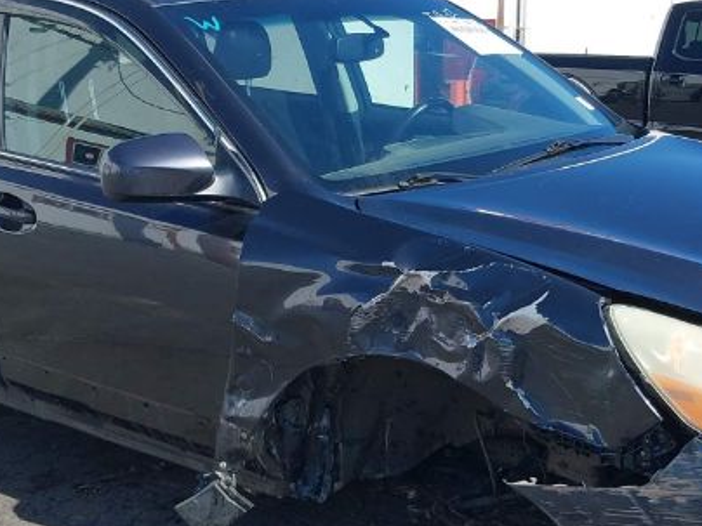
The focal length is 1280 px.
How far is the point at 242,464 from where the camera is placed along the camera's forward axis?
3.50m

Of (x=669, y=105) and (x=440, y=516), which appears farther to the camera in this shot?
(x=669, y=105)

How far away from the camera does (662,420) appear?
2.71 m

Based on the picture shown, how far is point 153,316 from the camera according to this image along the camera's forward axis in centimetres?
374

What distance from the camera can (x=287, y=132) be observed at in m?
3.64

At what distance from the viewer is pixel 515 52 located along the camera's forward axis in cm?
475

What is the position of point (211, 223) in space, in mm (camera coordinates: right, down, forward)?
(-386, -108, 3573)

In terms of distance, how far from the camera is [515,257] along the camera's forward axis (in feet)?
9.83

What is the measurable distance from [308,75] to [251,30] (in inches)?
8.7

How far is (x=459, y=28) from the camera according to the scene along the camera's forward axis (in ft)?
15.2

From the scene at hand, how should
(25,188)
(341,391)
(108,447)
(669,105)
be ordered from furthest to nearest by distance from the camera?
(669,105) > (108,447) > (25,188) > (341,391)

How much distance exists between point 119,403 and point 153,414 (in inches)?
6.4

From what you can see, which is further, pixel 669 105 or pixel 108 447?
pixel 669 105

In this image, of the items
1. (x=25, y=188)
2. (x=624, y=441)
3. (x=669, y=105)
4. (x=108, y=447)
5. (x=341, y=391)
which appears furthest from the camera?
(x=669, y=105)

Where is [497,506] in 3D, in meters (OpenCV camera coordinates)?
(0.41, 0.68, 3.51)

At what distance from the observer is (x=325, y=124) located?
3.76 metres

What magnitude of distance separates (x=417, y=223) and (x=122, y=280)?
105cm

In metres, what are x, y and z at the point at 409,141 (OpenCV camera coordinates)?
(0.17, -0.36, 3.83)

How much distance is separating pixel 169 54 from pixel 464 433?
141 cm

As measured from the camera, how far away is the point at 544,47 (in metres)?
21.8

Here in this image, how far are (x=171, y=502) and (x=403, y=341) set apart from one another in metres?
1.63

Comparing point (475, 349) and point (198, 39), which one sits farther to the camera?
point (198, 39)

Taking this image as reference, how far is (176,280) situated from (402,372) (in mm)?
748
